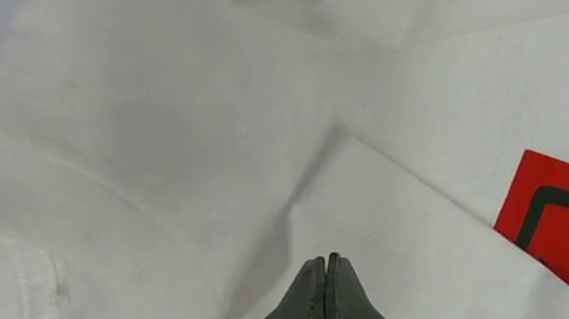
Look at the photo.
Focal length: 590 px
- Should the TCP slide left or right to align with the cloth at (139, 136)?
- Left
- What's the camera depth reading for the cloth at (139, 136) (inches)? Roughly is fine.
- 6 in
